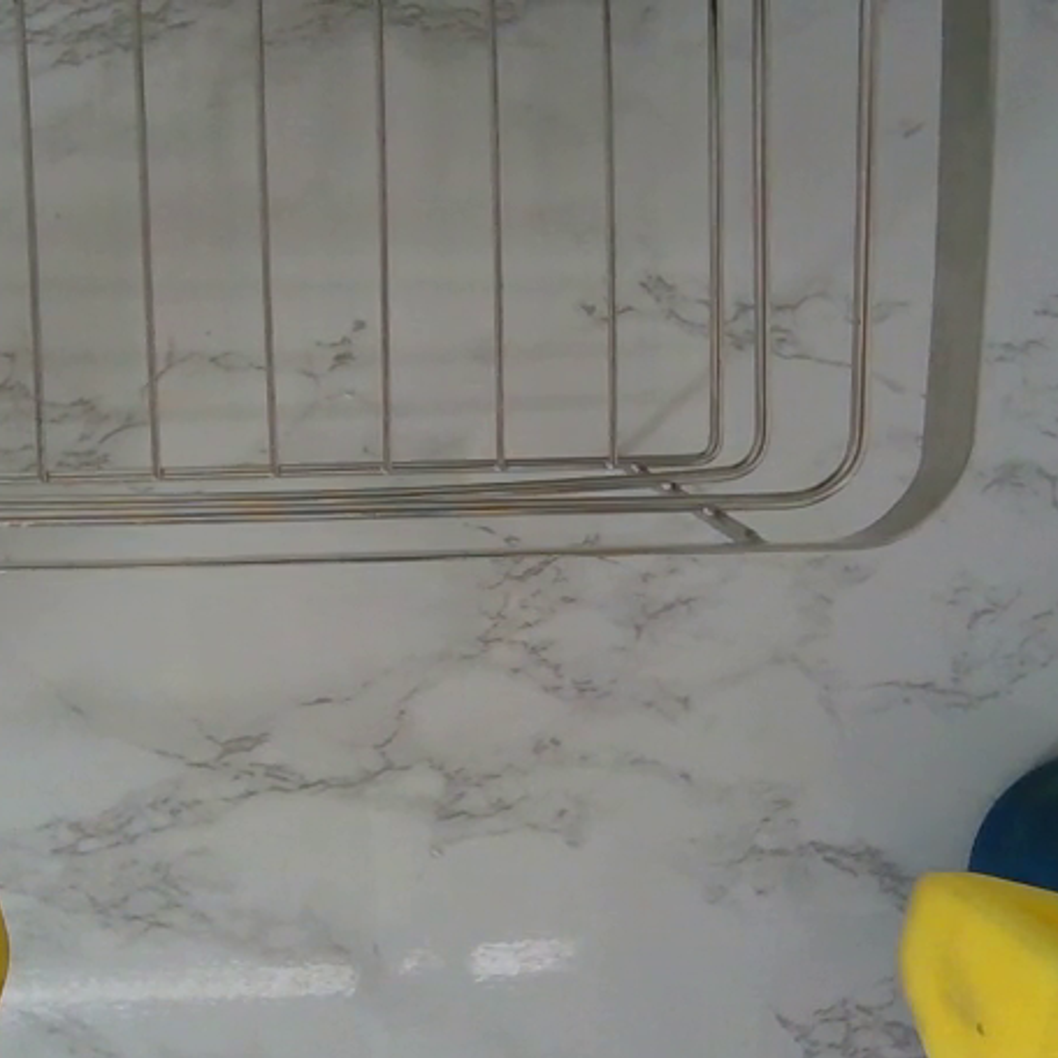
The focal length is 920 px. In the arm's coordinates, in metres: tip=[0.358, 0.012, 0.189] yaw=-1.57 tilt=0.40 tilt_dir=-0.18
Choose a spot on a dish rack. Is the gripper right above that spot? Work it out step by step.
Dish rack: at (279, 504)
Where the gripper would land: (410, 665)
Gap right in the picture ≈ -0.038 m
Gap up in the picture ≈ 0.047 m
Picture right, in the arm's axes = (cos(yaw), sin(yaw)) = (cos(-1.57), sin(-1.57)) = (0.001, -1.000)
Picture up, in the arm's axes = (-sin(yaw), cos(yaw)) = (1.000, 0.001)
Move = gap right × picture right + gap up × picture up = -0.038 × (0.001, -1.000) + 0.047 × (1.000, 0.001) = (0.047, 0.038) m
Target = tip + move = (0.358, 0.012) + (0.047, 0.038) = (0.405, 0.050) m
Length of the move = √(0.047² + 0.038²) = 0.060 m
Lined up (within 0.02 m)? 0.060 ≥ 0.02, so no
